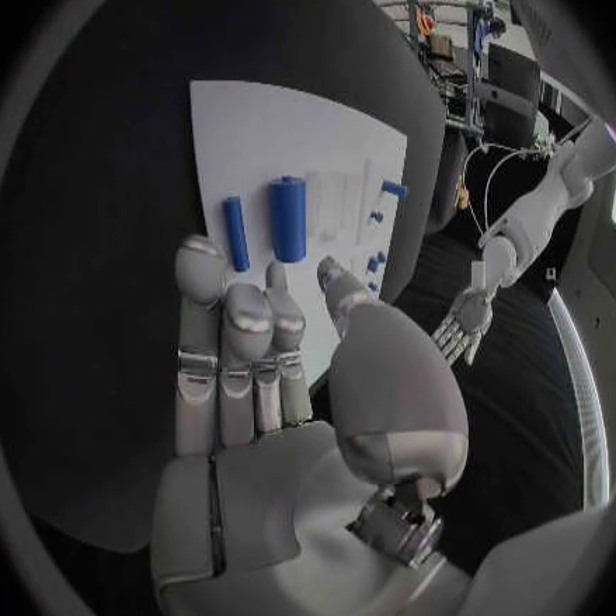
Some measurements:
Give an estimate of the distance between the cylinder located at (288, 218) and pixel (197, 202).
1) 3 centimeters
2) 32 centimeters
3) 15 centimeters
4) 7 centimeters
4
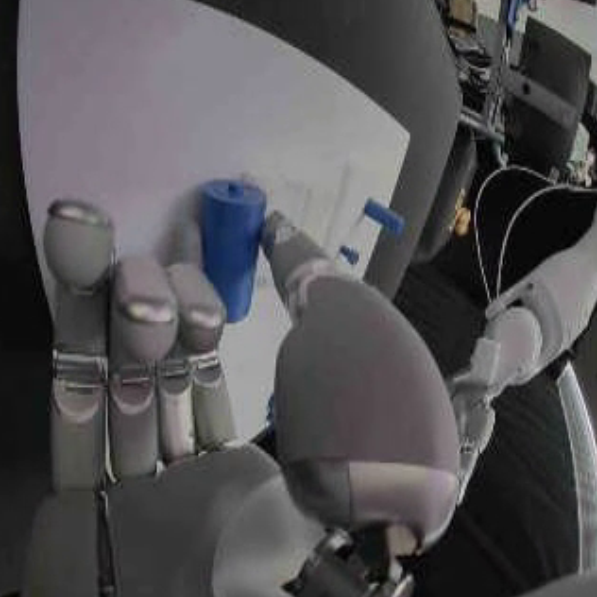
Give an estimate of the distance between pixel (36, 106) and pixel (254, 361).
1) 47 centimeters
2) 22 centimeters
2
